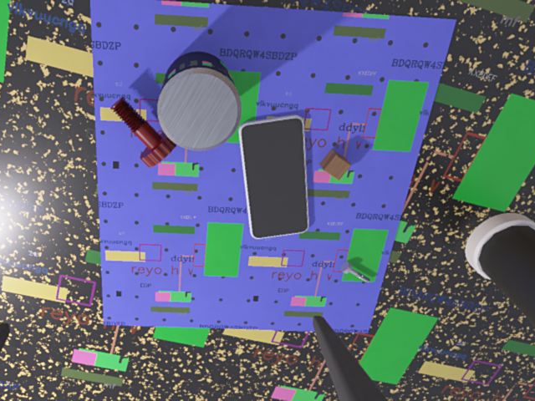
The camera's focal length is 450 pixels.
Under 60 centimetres from my fingertips to the bolt seen at column 145, row 134? Yes or no?
Answer:
yes
How far into the scene is the block, counting from the camera, in cm?
Answer:
51.1 centimetres
What's the gripper-frame vertical offset between the gripper's line and the point at column 325, row 90, in cm?
Answer:
0.7 centimetres up
fingertips to the can under 16 centimetres? Yes or no?
Answer:
no
